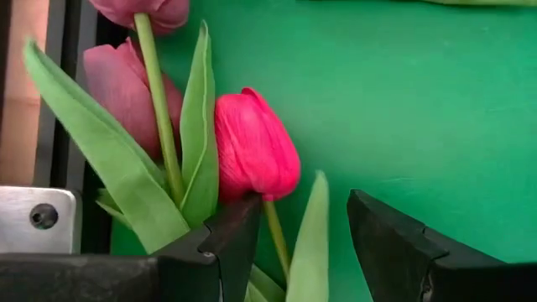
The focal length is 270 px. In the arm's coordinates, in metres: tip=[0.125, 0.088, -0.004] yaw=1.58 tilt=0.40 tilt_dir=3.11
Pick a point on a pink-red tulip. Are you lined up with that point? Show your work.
Pink-red tulip: at (256, 148)
Where the gripper would land: (292, 196)
Offset right in the picture ≈ -0.015 m
Offset up in the picture ≈ 0.021 m
Picture right, in the arm's axes = (cos(yaw), sin(yaw)) = (cos(1.58), sin(1.58)) = (-0.009, 1.000)
Picture up, in the arm's axes = (-sin(yaw), cos(yaw)) = (-1.000, -0.009)
Move = offset right × picture right + offset up × picture up = -0.015 × (-0.009, 1.000) + 0.021 × (-1.000, -0.009) = (-0.021, -0.015) m
New position = tip + move = (0.125, 0.088) + (-0.021, -0.015) = (0.104, 0.073) m
Distance to move = √((-0.021)² + (-0.015)²) = 0.026 m
Lined up (within 0.02 m)? 0.026 ≥ 0.02, so no
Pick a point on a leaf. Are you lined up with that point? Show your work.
Leaf: at (198, 143)
Where the gripper would land: (292, 196)
Offset right in the picture ≈ -0.036 m
Offset up in the picture ≈ 0.022 m
Picture right, in the arm's axes = (cos(yaw), sin(yaw)) = (cos(1.58), sin(1.58)) = (-0.009, 1.000)
Picture up, in the arm's axes = (-sin(yaw), cos(yaw)) = (-1.000, -0.009)
Move = offset right × picture right + offset up × picture up = -0.036 × (-0.009, 1.000) + 0.022 × (-1.000, -0.009) = (-0.022, -0.036) m
New position = tip + move = (0.125, 0.088) + (-0.022, -0.036) = (0.103, 0.052) m
Distance to move = √((-0.022)² + (-0.036)²) = 0.042 m
Lined up (within 0.02 m)? 0.042 ≥ 0.02, so no
